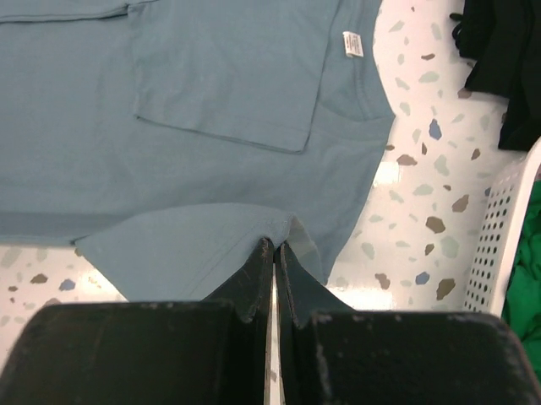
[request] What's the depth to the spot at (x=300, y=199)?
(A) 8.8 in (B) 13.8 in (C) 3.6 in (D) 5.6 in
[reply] (B)
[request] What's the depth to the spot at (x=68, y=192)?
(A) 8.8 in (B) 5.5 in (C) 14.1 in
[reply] (C)
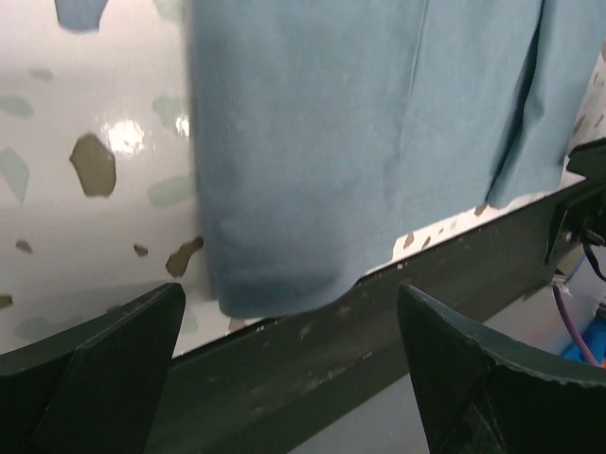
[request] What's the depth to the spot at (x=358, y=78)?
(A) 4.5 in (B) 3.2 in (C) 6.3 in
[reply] (C)
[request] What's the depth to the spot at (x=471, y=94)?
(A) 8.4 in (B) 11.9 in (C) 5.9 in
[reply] (A)
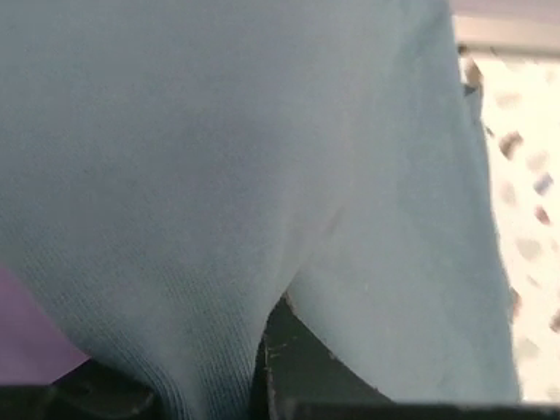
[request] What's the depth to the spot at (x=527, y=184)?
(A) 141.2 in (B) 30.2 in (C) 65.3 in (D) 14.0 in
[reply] (D)
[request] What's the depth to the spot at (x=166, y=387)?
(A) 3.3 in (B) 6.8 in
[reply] (A)
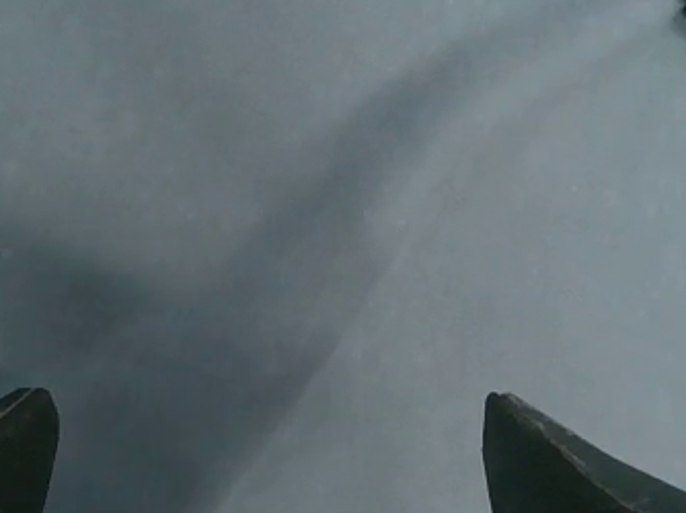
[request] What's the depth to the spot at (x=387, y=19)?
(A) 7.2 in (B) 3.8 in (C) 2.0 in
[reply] (A)
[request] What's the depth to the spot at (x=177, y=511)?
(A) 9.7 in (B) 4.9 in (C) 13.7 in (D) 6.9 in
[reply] (D)
